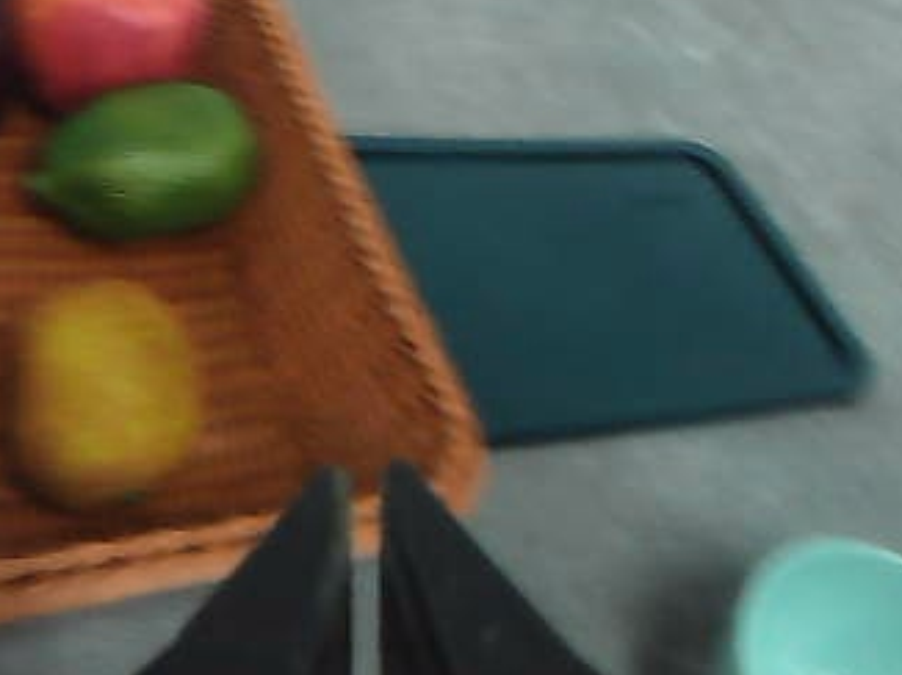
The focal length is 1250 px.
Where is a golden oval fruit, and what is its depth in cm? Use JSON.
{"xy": [100, 394], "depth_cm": 35.9}
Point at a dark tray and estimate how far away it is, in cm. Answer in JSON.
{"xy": [601, 283], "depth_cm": 55.3}
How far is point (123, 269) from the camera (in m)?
0.455
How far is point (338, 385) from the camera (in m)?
0.417
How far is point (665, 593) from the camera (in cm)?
44.7
